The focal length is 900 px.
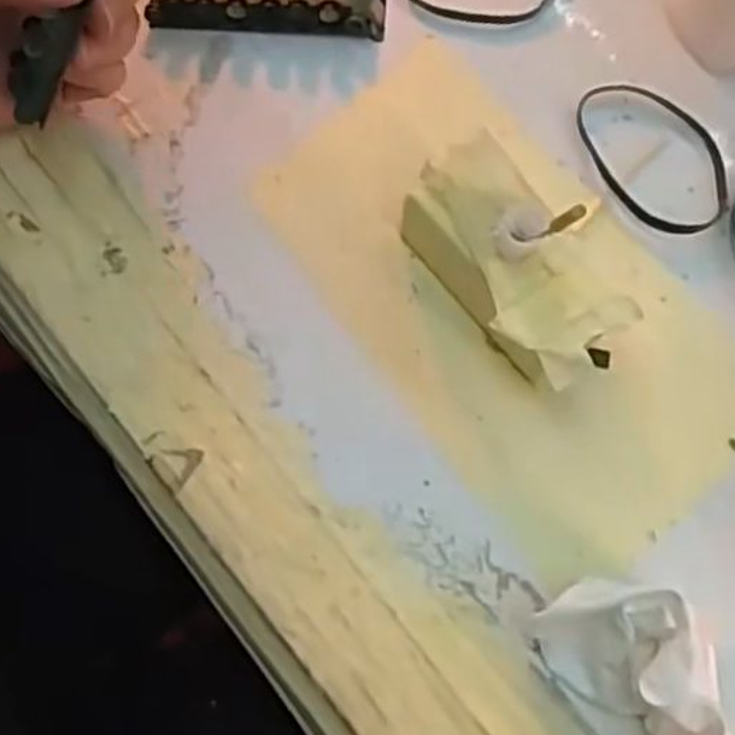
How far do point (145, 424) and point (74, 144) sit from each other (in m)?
0.120

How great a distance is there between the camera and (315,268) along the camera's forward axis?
336 mm

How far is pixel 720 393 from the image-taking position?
1.076 ft

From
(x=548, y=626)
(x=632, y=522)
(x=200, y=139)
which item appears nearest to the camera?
(x=548, y=626)

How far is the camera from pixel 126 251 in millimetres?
333

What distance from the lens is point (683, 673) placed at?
26.3cm

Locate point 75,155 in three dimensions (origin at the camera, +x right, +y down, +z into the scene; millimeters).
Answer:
(-115, -83, 345)

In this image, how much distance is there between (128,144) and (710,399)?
0.237m

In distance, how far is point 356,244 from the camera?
34.0 cm

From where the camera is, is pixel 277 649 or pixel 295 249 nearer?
pixel 277 649

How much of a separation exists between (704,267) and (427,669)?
178mm

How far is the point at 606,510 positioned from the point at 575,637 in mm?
48

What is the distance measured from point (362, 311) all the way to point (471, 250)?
0.157 feet

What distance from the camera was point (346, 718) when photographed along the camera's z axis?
0.946 ft

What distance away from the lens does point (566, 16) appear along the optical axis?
1.232 ft

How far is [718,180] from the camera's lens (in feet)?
1.169

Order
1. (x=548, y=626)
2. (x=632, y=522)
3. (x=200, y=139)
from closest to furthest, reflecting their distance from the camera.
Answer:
(x=548, y=626) → (x=632, y=522) → (x=200, y=139)

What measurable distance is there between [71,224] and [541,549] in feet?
0.675

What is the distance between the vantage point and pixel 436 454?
31.6 centimetres

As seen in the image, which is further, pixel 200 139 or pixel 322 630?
pixel 200 139

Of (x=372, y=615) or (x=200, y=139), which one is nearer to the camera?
(x=372, y=615)

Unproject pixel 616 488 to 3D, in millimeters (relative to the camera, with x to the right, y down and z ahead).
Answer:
(84, 41, 317)

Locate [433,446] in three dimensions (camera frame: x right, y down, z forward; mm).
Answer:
(22, 27, 317)
